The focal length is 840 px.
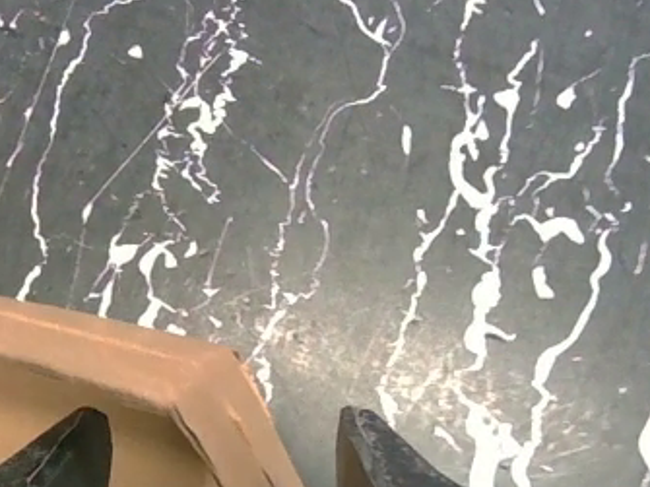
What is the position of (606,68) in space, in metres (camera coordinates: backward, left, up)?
(-0.317, -0.100, 0.062)

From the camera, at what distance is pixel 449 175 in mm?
305

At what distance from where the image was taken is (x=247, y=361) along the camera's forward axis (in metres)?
0.287

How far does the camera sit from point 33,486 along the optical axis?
99 millimetres

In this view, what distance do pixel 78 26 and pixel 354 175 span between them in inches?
4.49

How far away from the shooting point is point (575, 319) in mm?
298

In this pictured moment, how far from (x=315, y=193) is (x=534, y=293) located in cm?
8.4

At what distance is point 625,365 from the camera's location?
296mm

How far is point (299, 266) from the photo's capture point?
0.969 feet

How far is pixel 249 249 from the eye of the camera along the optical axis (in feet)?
0.970

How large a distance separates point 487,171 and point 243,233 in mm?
89

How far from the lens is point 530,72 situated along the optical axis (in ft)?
1.034

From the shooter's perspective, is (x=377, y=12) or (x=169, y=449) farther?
(x=377, y=12)

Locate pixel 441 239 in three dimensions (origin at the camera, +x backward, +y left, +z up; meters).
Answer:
(-0.301, -0.040, 0.001)

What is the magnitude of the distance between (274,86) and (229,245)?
0.060 metres

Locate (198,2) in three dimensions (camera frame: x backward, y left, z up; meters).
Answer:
(-0.313, 0.047, 0.087)

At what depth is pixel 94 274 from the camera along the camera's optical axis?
11.42 inches

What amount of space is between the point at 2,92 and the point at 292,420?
0.157 m

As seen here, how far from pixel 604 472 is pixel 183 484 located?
0.470 ft

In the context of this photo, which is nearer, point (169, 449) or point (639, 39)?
point (169, 449)
